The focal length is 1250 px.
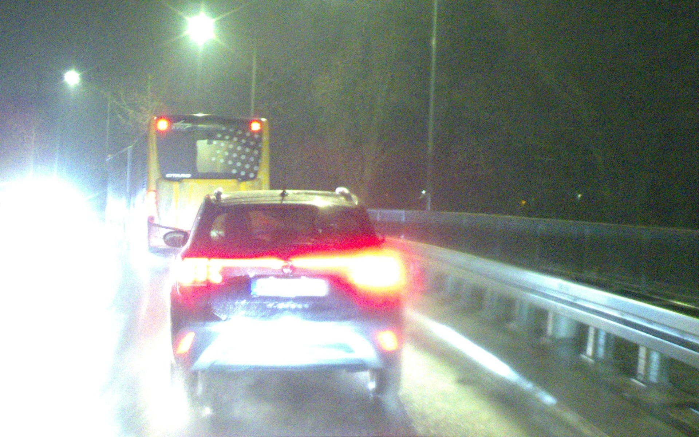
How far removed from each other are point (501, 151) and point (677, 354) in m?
23.8

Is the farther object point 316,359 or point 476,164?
point 476,164

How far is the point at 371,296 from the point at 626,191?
22.3 metres

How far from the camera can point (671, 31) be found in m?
33.5

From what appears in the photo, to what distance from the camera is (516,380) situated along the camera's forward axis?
10.2m

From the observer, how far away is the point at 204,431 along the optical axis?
26.3 ft

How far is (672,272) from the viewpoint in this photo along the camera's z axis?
16431mm

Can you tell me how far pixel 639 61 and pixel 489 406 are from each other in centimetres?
2638

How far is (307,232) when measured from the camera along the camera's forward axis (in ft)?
27.1

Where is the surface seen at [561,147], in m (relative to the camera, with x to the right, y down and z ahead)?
(5.79, -1.78, 33.64)

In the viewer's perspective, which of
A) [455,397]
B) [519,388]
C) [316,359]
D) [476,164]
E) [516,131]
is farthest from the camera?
[516,131]

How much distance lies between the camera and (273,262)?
824 cm

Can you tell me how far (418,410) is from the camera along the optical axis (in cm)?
834

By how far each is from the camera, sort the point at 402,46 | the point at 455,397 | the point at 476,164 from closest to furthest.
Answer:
the point at 455,397 → the point at 476,164 → the point at 402,46

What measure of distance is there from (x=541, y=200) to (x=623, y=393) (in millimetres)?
23065

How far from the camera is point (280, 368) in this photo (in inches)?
321

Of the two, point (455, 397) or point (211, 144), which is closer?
point (455, 397)

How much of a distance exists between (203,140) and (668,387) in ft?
54.7

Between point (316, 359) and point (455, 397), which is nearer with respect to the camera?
point (316, 359)

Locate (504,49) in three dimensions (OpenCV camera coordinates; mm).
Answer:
(5223, -5430, 41363)

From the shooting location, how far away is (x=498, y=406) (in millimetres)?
8611

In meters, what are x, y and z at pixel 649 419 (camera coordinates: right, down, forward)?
(1.96, 1.32, 8.08)

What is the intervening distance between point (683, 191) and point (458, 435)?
23.6 meters
